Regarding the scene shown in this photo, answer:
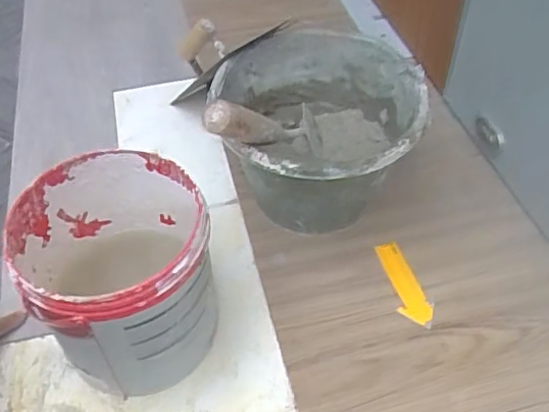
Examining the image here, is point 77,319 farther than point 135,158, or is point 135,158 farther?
point 135,158

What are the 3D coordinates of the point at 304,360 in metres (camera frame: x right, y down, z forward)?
(0.032, 0.166, 0.620)

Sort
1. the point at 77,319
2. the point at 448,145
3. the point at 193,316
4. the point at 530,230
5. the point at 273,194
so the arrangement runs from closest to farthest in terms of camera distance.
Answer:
the point at 77,319
the point at 193,316
the point at 273,194
the point at 530,230
the point at 448,145

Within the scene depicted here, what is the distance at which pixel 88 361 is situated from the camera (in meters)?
0.557

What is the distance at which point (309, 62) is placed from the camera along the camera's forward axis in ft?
2.434

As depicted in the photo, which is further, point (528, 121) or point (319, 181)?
point (528, 121)

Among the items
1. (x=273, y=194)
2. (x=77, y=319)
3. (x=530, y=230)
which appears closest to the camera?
(x=77, y=319)

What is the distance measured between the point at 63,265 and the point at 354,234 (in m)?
0.344

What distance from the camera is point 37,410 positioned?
0.592m

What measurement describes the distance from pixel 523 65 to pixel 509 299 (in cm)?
29.3

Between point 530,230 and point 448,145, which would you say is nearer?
point 530,230

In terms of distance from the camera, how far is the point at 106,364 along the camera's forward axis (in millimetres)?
554

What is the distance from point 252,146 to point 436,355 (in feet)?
0.966

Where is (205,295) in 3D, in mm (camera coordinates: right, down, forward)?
(-67, 87, 564)

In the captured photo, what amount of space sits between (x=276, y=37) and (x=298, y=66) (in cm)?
5.3

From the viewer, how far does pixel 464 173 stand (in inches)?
30.91

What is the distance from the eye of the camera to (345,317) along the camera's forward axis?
655mm

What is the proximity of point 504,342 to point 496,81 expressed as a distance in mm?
340

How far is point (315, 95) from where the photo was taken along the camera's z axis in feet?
2.517

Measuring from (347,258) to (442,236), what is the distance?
0.127 metres

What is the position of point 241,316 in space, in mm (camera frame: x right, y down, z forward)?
(-38, 126, 657)

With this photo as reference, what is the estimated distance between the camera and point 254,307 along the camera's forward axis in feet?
2.183

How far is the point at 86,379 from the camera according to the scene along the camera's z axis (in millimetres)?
606
